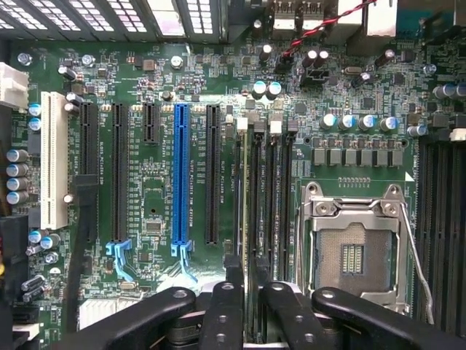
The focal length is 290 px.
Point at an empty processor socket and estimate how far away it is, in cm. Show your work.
Position in the image: (353, 251)
Edge pixels: (309, 245), (406, 245)
Apparent size = 406 - 309 = 97 px
True size ~ 6.7 cm
Distance from the camera = focal length * true size / apparent size = 290 * 6.7 / 97 = 20.0 cm
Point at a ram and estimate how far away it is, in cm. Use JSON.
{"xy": [246, 210], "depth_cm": 18.9}
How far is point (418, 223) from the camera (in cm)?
19.5
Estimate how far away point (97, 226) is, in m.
0.192
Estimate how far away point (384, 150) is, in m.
0.187
